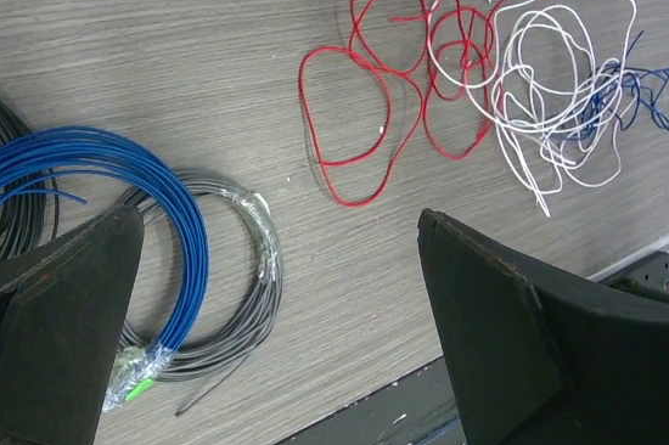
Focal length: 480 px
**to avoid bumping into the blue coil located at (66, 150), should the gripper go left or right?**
right

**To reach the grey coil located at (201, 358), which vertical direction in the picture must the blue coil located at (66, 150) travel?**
down

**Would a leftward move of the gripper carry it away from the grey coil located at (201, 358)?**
no

